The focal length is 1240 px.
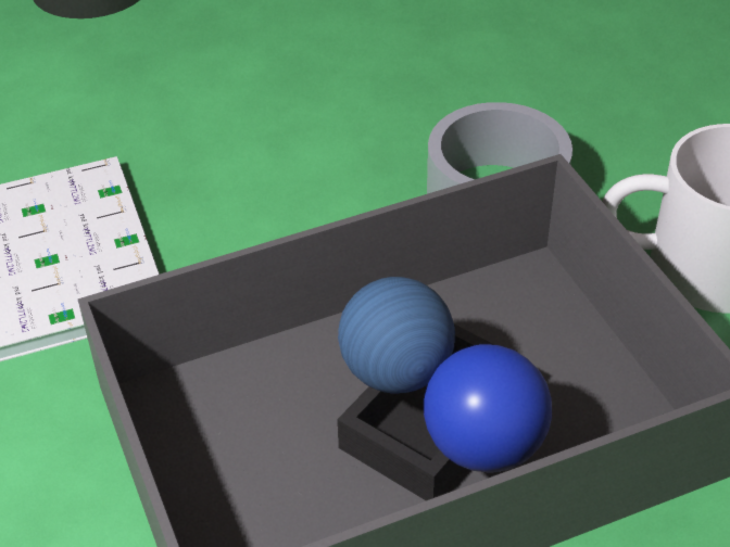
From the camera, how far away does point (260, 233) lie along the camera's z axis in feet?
2.680

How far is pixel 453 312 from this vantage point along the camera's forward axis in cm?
76.0

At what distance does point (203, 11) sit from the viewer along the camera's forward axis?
1006 millimetres

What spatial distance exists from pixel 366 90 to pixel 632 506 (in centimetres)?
40.2

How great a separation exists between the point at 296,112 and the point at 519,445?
1.257ft

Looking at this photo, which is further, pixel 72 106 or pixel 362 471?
pixel 72 106

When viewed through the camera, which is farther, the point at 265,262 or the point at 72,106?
the point at 72,106

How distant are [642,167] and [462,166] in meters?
0.124

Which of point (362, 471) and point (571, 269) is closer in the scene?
point (362, 471)

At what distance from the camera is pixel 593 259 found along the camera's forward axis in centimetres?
74.3

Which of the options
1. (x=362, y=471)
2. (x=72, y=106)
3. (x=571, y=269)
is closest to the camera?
(x=362, y=471)

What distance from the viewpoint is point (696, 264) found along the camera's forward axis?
0.742m

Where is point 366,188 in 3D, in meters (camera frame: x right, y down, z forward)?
(0.001, -0.058, 0.848)

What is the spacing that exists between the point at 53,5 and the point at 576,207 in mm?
489

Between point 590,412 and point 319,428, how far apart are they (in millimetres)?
153

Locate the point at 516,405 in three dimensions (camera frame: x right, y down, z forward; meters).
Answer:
(0.074, 0.064, 0.605)

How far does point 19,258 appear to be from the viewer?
785 millimetres

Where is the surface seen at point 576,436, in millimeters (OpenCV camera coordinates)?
(117, 91, 691)

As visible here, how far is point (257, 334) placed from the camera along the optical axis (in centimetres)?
74.3

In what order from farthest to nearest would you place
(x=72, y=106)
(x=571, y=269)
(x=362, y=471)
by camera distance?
(x=72, y=106) > (x=571, y=269) > (x=362, y=471)

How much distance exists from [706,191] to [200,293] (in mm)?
330

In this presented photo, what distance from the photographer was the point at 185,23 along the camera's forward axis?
99.5 cm

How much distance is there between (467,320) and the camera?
75.5 centimetres
